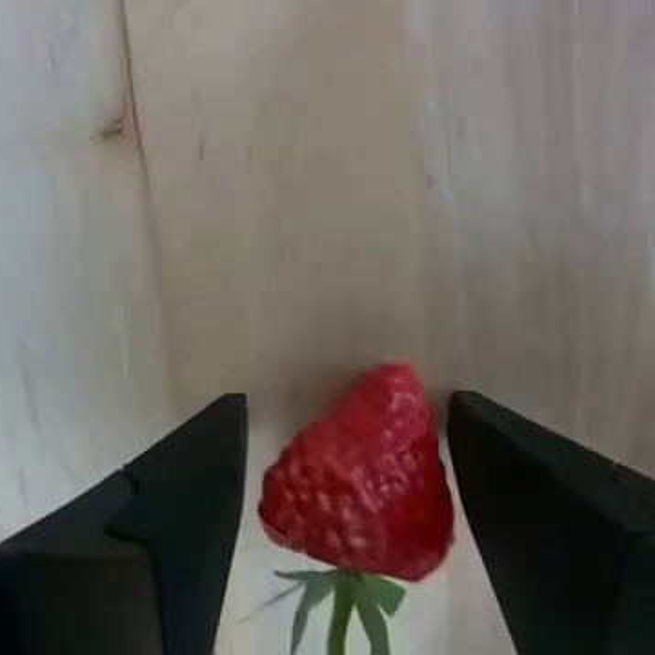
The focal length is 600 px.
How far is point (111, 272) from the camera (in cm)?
10.5
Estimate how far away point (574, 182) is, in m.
0.10
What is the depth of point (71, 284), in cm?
10.6
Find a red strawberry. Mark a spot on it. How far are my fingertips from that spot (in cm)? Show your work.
Where the fingertips would meet: at (361, 426), depth ≈ 10.9 cm
Red strawberry: at (357, 503), depth ≈ 8.9 cm
Forward = object depth - fingertip depth = 8.9 - 10.9 = -2.0 cm
Right of the fingertips ≈ -0.2 cm
Down from the fingertips ≈ 0.8 cm
Distance = sqrt(forward^2 + right^2 + down^2) = sqrt((-2.0)^2 + (-0.2)^2 + 0.8^2) = 2.2 cm
